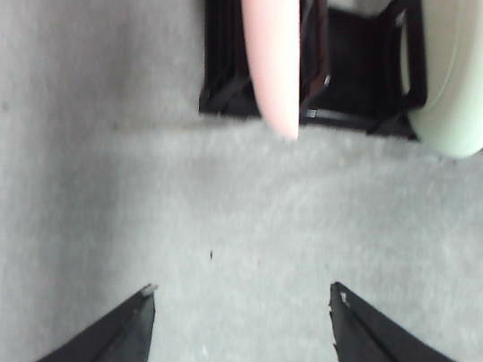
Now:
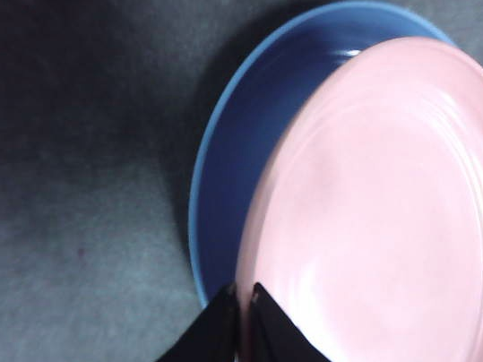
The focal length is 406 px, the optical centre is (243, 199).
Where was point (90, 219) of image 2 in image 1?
[267, 248]
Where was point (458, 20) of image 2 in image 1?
[461, 193]
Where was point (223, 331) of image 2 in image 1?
on the gripper
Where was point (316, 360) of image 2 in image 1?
on the gripper
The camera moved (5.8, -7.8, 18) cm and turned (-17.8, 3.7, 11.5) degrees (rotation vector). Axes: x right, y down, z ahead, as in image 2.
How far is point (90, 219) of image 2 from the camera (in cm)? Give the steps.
In image 1: (267, 248)
Lens distortion: small
Corrected for the turn = (267, 248) rotated by (17.8, -3.7, -11.5) degrees = (237, 118)
Shift in x = 237 - 90 = 147 px
Pixels from centre = 237 - 243 = -6 px
Depth = (focal length * move right - pixels from centre * move ahead) / shift = (406 * 5.8 - (-6) * 18) / 147 = (2354.8 - (-108)) / 147 = 2462.8 / 147 = 16.8 cm
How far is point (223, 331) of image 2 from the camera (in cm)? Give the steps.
In image 1: it moves with the camera, so can't triangulate
Depth by eye ~ 9.2 cm
